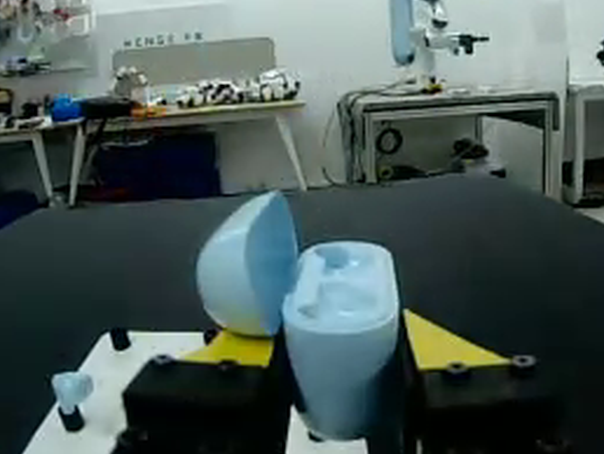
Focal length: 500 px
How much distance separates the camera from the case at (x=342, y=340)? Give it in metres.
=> Somewhere near 0.089 metres.
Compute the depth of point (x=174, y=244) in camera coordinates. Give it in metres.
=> It's about 0.503 metres away.
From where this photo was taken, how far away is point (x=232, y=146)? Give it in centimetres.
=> About 303.2 centimetres from the camera.
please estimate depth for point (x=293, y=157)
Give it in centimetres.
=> I'd say 258.8 centimetres.
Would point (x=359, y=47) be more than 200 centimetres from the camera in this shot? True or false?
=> True
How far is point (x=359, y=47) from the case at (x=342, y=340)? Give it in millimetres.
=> Around 3008 millimetres, point to point.
